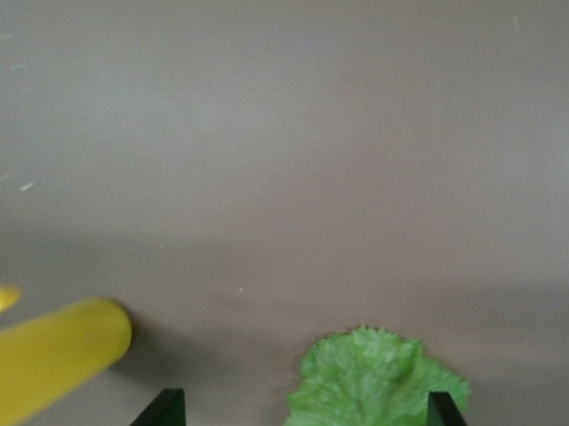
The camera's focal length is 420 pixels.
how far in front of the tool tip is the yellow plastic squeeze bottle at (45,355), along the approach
Approximately 50 mm.
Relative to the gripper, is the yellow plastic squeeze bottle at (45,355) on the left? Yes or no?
yes
